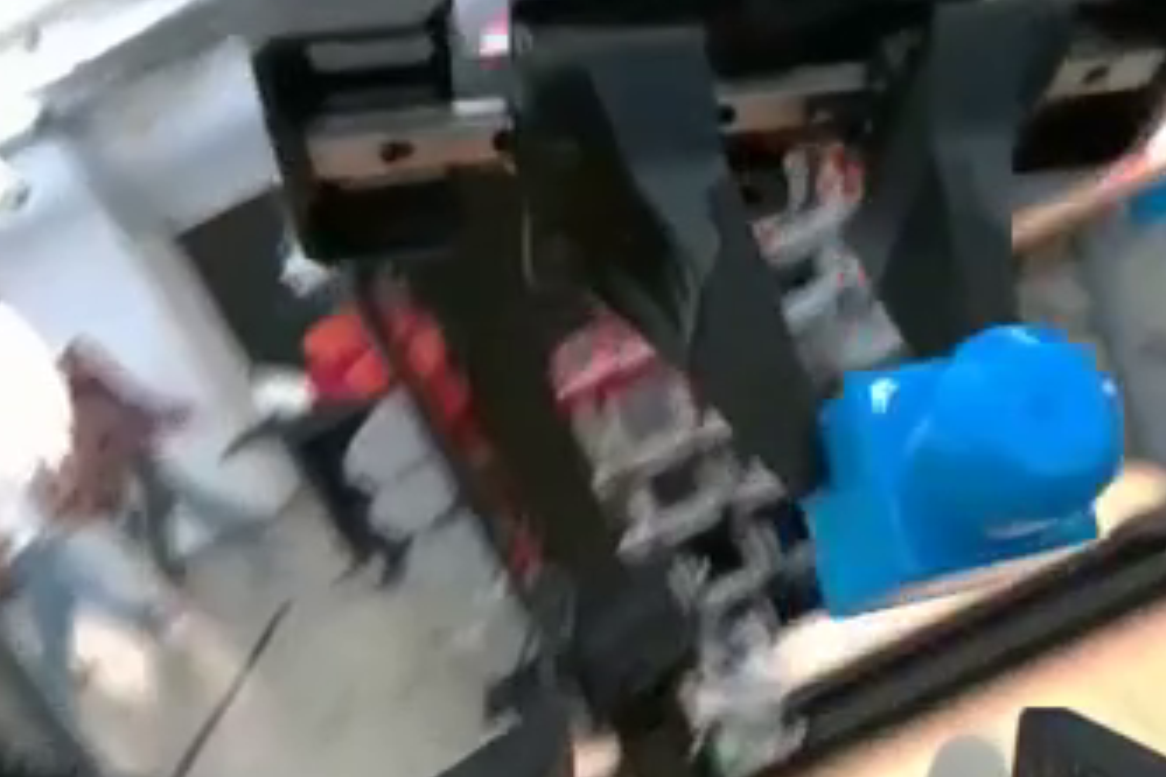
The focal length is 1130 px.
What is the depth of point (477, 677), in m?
3.19
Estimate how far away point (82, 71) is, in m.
4.18
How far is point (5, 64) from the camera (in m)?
4.09
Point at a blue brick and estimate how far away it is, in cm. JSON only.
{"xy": [964, 460], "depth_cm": 15.4}
